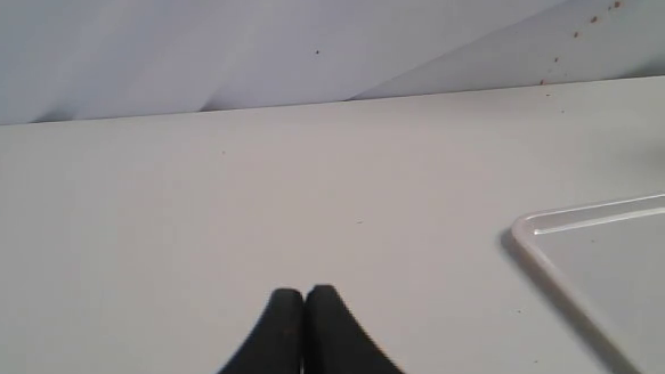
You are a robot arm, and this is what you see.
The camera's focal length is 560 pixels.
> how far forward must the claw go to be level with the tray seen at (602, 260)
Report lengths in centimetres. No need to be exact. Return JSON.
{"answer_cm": 28}
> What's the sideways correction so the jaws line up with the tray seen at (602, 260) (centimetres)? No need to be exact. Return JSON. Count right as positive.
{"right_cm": 22}
